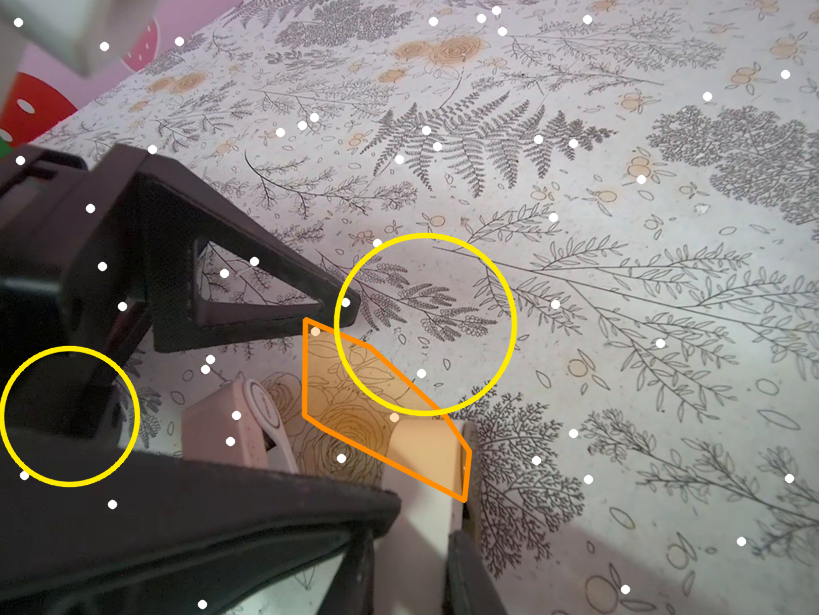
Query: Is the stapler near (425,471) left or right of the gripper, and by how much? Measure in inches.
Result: 0.2 in right
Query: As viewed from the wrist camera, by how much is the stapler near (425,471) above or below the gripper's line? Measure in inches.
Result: 0.2 in up
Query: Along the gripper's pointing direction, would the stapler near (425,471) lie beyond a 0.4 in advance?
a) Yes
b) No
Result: a
